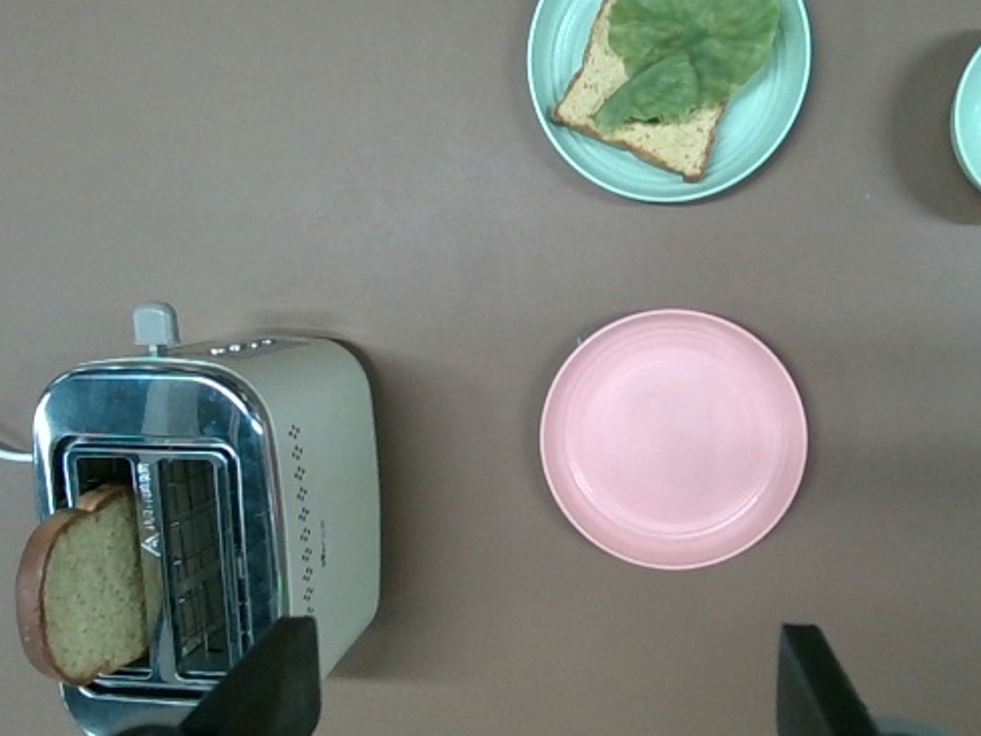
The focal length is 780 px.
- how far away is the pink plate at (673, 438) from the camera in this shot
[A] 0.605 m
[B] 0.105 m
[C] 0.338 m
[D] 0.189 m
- A
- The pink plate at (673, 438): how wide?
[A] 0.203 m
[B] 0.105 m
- A
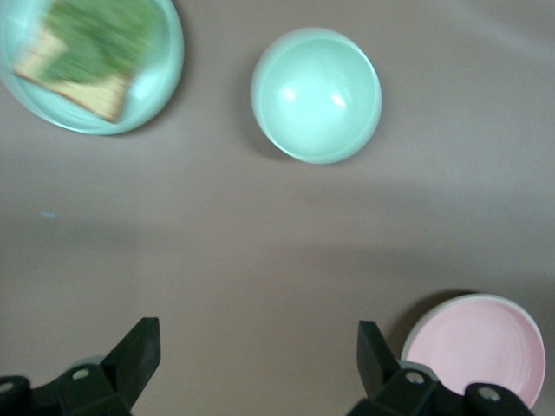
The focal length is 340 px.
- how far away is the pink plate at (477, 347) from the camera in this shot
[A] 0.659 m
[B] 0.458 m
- B
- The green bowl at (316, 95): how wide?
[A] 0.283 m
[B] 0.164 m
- B
